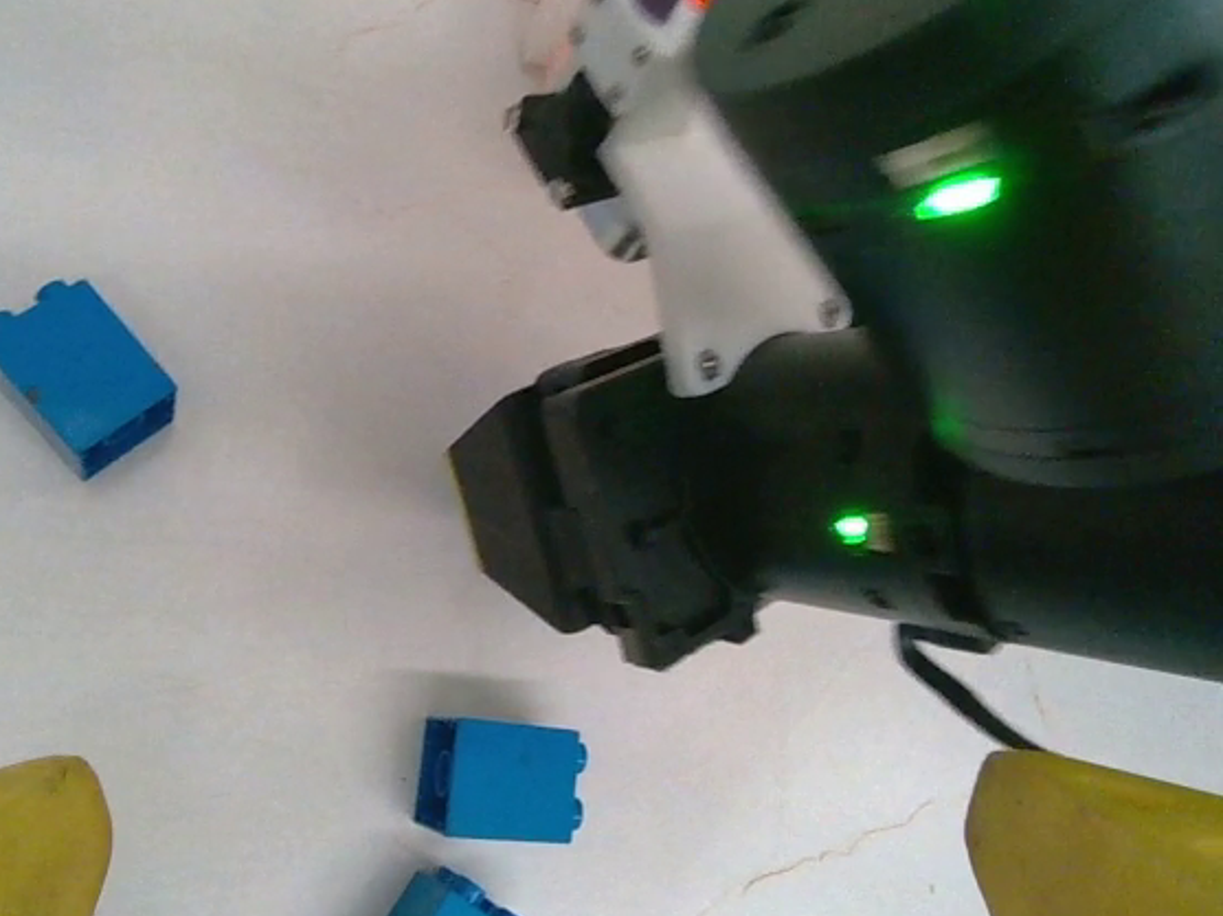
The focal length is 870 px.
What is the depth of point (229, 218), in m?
0.281
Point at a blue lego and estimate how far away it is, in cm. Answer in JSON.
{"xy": [499, 780], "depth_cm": 24.1}
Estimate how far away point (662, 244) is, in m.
0.164
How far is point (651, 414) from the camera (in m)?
0.170
